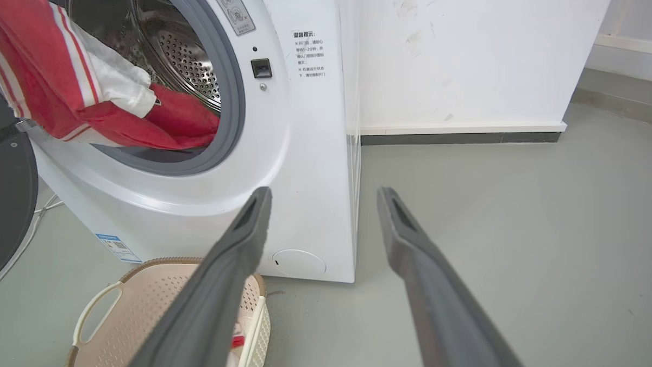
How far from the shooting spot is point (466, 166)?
880mm

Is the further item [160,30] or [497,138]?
[497,138]

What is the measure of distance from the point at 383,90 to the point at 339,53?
65.6 centimetres

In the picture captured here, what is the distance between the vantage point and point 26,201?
41.3cm

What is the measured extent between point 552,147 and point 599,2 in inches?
17.01

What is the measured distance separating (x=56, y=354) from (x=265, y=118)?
2.345 ft

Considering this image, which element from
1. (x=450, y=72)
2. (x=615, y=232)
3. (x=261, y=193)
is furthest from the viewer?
(x=450, y=72)

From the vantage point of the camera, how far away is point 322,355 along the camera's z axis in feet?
1.65

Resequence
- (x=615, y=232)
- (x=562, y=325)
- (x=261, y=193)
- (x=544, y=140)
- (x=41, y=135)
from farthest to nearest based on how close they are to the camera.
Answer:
(x=544, y=140) → (x=615, y=232) → (x=562, y=325) → (x=41, y=135) → (x=261, y=193)

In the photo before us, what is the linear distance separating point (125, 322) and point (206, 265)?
596mm

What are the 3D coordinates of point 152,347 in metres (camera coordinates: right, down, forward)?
(-0.036, 0.034, 0.054)

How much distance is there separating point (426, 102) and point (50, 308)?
1.22m

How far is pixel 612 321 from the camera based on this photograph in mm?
486

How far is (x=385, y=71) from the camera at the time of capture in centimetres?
84.9

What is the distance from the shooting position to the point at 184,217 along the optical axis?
19.77 inches

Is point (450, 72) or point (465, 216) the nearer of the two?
point (465, 216)

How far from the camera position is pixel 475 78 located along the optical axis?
824mm

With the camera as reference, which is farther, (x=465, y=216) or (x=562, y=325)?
(x=465, y=216)

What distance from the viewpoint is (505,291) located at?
0.56m

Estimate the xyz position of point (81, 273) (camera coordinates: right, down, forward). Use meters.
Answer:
(-0.684, 0.251, 0.706)

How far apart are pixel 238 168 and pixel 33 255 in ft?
2.94

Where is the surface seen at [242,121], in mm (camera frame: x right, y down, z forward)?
(-119, -88, 374)

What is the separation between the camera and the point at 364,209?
785mm
